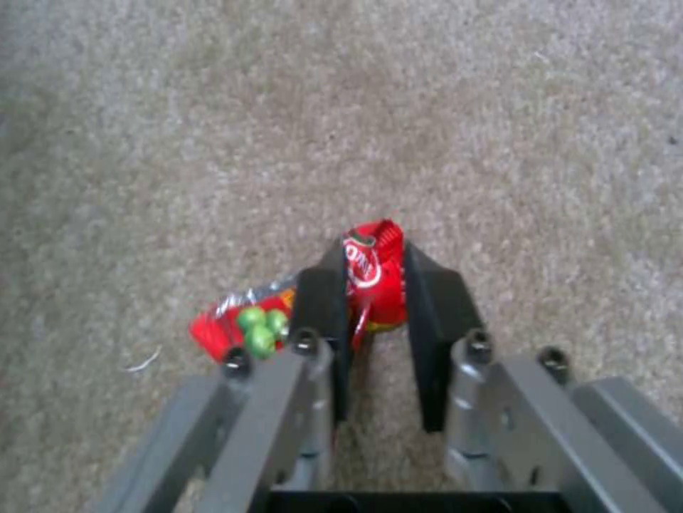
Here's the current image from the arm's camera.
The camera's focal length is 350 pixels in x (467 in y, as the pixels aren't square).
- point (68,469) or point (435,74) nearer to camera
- point (68,469)
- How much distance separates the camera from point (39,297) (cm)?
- 12.9 centimeters
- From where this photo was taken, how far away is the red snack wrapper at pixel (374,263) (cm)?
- 12.1 centimeters
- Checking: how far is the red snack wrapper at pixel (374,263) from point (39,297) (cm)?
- 12.7 centimeters
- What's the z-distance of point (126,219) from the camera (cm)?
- 13.5 centimeters
